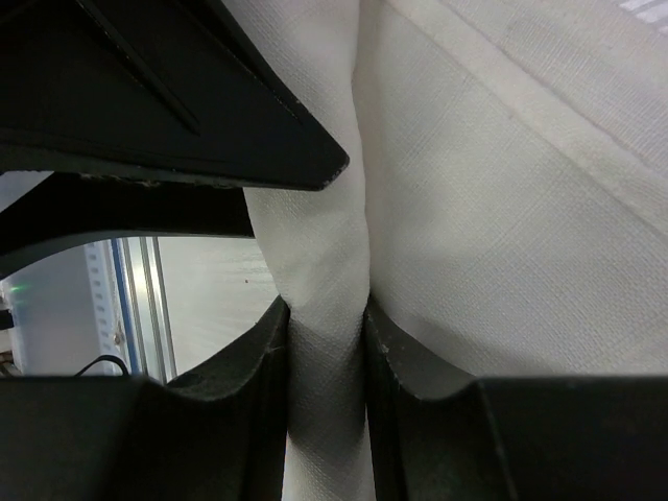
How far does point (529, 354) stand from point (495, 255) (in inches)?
1.15

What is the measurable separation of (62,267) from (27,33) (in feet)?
1.277

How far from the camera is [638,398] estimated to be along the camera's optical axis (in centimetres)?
3.1

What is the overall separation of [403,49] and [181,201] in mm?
92

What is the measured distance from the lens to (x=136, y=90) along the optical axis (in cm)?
8.6

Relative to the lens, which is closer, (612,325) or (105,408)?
(105,408)

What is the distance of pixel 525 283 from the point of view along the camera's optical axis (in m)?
0.112

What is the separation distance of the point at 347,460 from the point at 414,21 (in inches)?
5.34

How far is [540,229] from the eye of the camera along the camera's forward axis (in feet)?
0.351

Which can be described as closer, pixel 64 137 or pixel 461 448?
pixel 461 448

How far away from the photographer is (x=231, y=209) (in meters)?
0.152

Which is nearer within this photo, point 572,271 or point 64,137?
point 64,137

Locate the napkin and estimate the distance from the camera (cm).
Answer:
[501,208], 11.3 cm

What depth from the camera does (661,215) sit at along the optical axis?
0.295ft

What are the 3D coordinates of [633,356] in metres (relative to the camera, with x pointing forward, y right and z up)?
(0.097, 0.072, -0.025)

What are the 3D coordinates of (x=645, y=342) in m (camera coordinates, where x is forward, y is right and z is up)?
(0.095, 0.074, -0.022)

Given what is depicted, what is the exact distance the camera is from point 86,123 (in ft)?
0.264

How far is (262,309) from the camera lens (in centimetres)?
19.6
